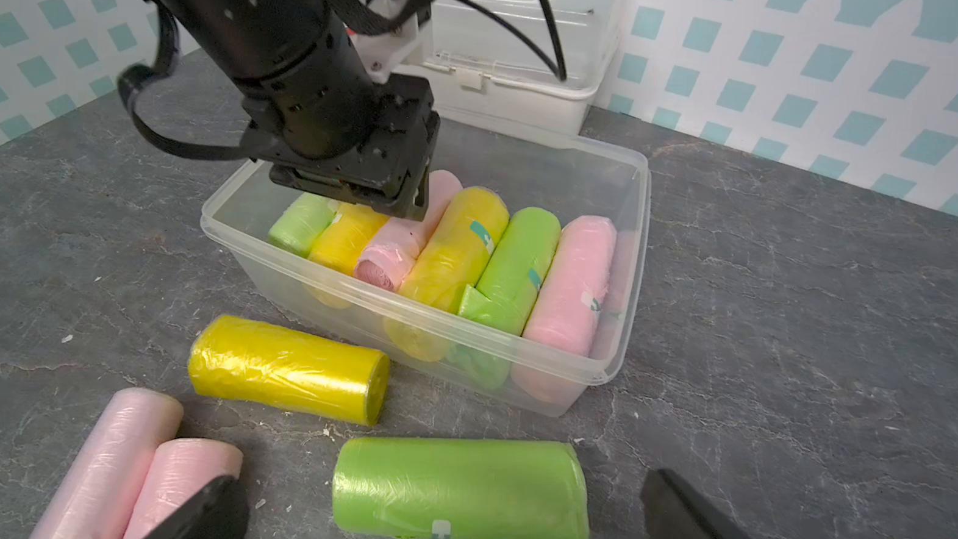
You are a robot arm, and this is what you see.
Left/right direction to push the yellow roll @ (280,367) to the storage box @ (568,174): right.
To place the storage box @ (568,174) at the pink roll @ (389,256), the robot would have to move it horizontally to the left in the image.
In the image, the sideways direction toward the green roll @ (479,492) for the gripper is right.
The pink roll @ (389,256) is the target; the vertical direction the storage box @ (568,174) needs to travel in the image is down.
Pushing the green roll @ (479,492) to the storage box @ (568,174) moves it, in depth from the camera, farther
